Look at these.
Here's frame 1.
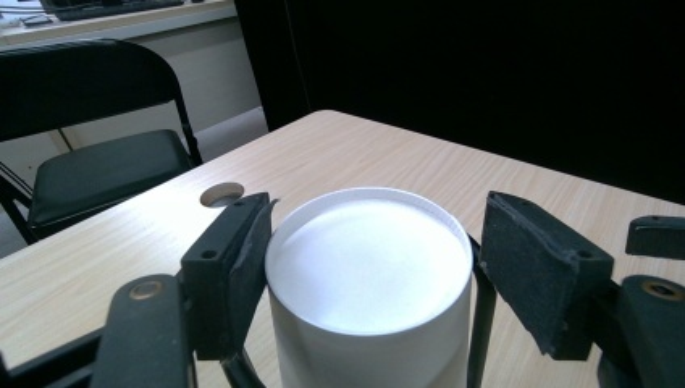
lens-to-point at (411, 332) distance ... 72 mm.
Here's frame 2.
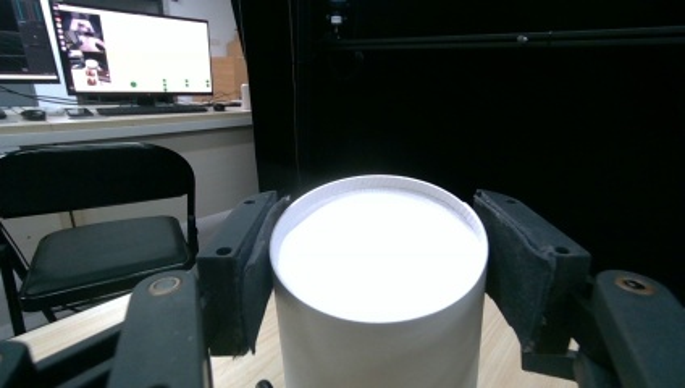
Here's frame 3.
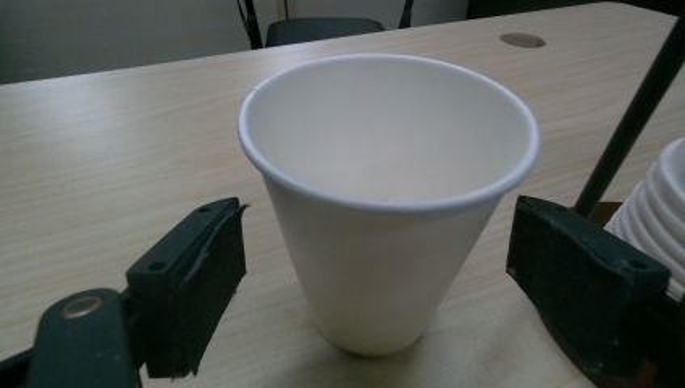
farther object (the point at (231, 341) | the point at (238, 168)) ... The point at (238, 168).
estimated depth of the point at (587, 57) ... 356 mm.
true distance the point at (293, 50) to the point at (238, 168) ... 203 mm.
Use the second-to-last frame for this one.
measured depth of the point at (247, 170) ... 1748 mm.
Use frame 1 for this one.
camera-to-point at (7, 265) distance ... 329 mm.
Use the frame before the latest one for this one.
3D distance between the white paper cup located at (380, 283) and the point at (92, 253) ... 1174 mm.
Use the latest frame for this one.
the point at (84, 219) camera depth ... 189 mm.
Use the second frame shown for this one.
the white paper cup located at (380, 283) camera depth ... 79 mm.
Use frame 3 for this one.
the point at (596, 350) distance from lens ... 66 mm.
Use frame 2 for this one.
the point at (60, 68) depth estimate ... 1405 mm.
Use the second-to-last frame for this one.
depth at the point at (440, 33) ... 1097 mm.
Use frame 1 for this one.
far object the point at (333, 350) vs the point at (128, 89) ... The point at (128, 89).
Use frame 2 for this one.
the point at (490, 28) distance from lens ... 1002 mm.
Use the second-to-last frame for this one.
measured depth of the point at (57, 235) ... 1079 mm.
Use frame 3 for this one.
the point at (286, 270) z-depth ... 164 mm.
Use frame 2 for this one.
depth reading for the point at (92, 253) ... 993 mm.
